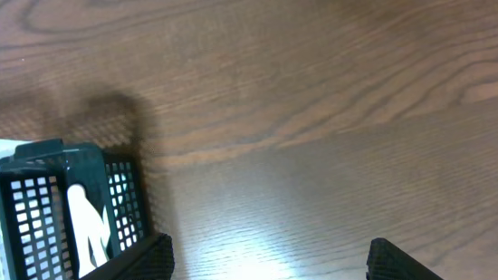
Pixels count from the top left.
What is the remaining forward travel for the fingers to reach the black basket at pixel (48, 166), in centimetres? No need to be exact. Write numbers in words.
twenty-four centimetres
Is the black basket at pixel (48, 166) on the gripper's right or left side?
left
